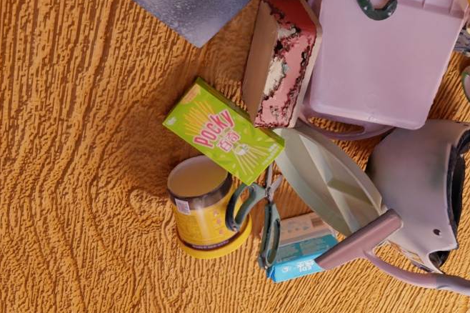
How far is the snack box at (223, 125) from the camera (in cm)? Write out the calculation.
Opposite edges: (180, 100), (268, 165)
Actual size ≈ 15.4 cm
Apparent size = √((268 − 180)² + (165 − 100)²) = 109 px
Focal length ≈ 660 px
Depth = focal length × actual size / apparent size = 660 × 15.4 / 109 = 93.2 cm
